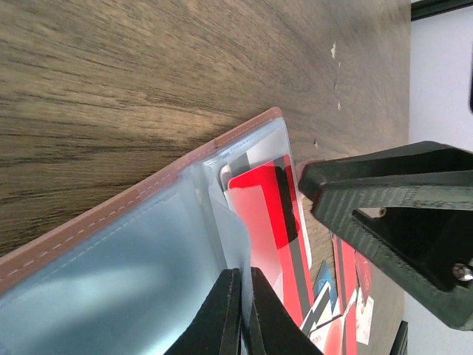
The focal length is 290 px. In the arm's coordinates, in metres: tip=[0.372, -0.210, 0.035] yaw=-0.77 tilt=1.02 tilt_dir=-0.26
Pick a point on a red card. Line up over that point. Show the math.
Red card: pixel (275, 179)
Going straight down, the gripper lands at: (204, 276)
Error right in the picture ≈ 0.047 m
Error up in the picture ≈ 0.035 m
Picture right, in the arm's axes = (cos(yaw), sin(yaw)) = (cos(-0.77), sin(-0.77)) = (0.718, -0.696)
Picture up, in the arm's axes = (-sin(yaw), cos(yaw)) = (0.696, 0.718)
Move = error right · picture right + error up · picture up = 0.047 · (0.718, -0.696) + 0.035 · (0.696, 0.718) = (0.058, -0.008) m
Goal = tip + move = (0.372, -0.210) + (0.058, -0.008) = (0.430, -0.218) m
Distance to move = √(0.058² + (-0.008)²) = 0.059 m
Lined up to begin with (within 0.02 m)? 0.059 ≥ 0.02, so no
